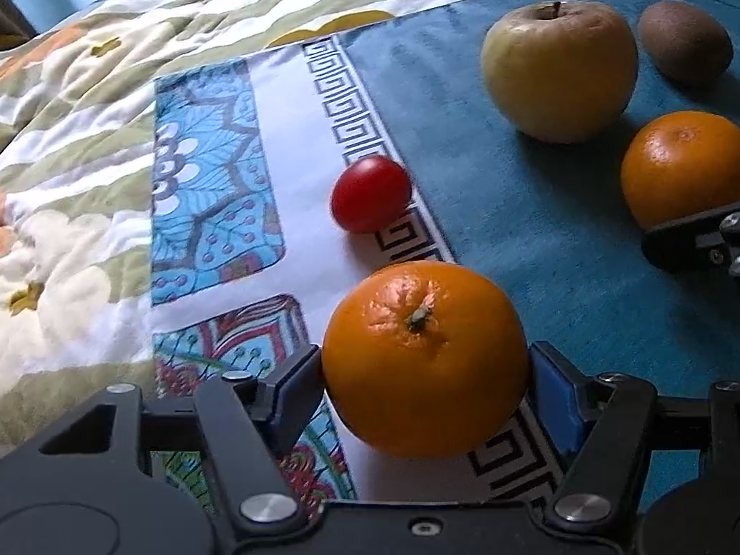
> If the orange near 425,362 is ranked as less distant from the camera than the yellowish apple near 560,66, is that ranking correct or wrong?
correct
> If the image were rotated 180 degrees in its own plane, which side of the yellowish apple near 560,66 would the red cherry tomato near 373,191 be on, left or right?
right
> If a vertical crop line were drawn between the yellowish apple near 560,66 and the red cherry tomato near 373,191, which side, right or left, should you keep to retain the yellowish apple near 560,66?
right
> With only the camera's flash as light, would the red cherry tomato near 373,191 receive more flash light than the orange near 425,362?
no
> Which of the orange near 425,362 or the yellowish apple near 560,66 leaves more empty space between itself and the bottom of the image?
the yellowish apple
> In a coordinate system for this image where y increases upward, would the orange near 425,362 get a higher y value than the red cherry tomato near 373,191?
no
